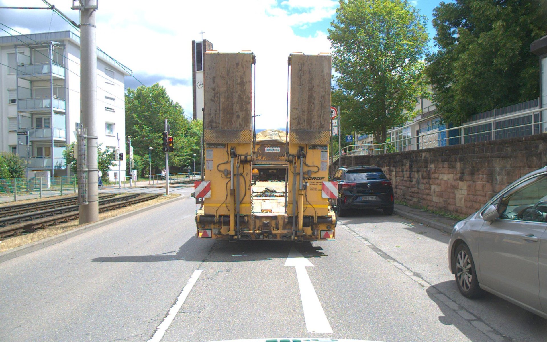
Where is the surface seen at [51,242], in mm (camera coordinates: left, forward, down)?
(4483, 9100, 1393)

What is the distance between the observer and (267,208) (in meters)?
8.72

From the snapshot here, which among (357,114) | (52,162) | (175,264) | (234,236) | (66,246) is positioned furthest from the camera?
(52,162)

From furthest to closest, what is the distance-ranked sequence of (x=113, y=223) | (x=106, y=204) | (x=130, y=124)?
(x=130, y=124), (x=106, y=204), (x=113, y=223)

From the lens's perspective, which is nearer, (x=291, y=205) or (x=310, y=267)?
(x=310, y=267)

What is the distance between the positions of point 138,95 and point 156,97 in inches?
101

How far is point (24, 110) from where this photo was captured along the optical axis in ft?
141

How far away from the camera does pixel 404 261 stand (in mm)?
7634

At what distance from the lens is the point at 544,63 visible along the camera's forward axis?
13.0 meters

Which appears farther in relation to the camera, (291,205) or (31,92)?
(31,92)

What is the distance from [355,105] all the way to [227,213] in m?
18.8

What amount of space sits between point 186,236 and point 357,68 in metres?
21.6

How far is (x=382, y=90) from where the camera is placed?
23755mm

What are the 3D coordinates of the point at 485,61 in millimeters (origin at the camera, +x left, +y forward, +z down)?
(-6958, 15456, -3424)

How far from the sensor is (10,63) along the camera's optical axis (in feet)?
151

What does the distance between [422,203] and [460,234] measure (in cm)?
960

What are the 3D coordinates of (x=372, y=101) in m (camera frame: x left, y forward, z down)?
(-5.26, 25.64, -3.56)

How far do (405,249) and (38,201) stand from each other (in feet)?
71.2

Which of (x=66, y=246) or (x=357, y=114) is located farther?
(x=357, y=114)

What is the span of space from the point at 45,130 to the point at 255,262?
41.1 m

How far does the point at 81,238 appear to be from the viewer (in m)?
9.85

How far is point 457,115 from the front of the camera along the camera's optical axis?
696 inches

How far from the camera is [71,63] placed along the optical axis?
147 feet
